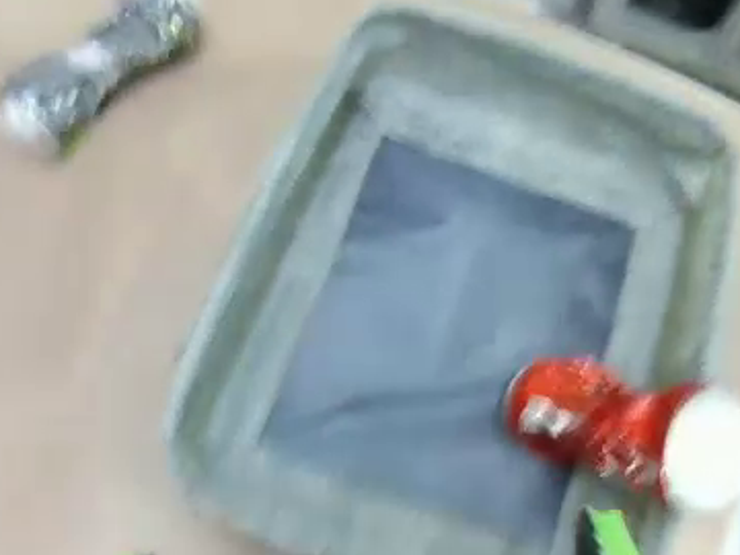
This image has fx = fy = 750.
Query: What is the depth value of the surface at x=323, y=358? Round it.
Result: Approx. 38 centimetres.
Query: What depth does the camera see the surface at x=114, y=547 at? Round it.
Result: Approx. 34 centimetres.
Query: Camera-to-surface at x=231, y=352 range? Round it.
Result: Approx. 37 centimetres.
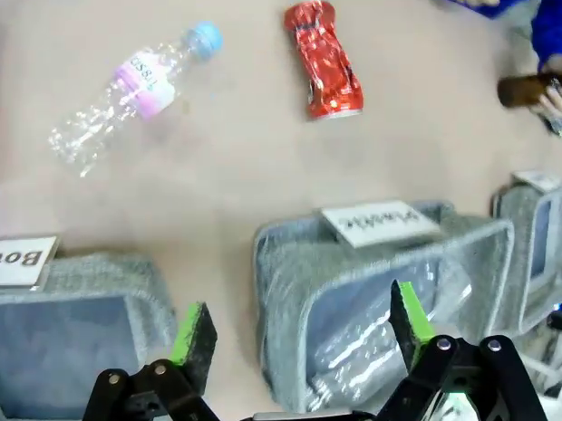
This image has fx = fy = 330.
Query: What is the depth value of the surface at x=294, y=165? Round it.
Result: Approx. 33 centimetres.
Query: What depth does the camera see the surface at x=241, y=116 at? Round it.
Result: Approx. 31 centimetres.
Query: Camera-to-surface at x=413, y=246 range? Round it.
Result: Approx. 27 centimetres.
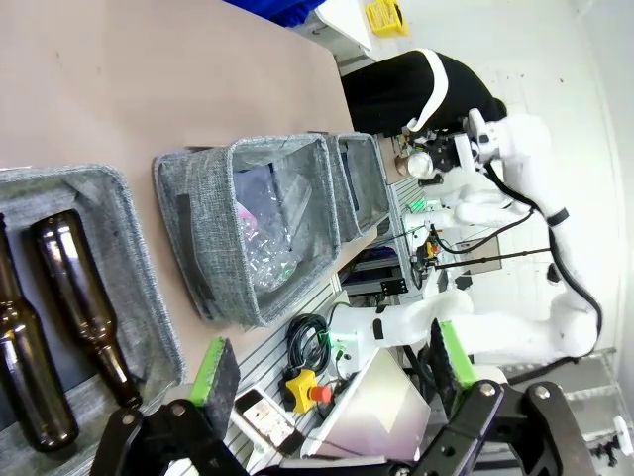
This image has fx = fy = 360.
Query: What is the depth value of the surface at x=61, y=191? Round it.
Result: Approx. 28 centimetres.
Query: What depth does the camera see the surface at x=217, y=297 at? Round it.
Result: Approx. 41 centimetres.
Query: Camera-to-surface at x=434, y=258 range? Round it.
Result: Approx. 231 centimetres.
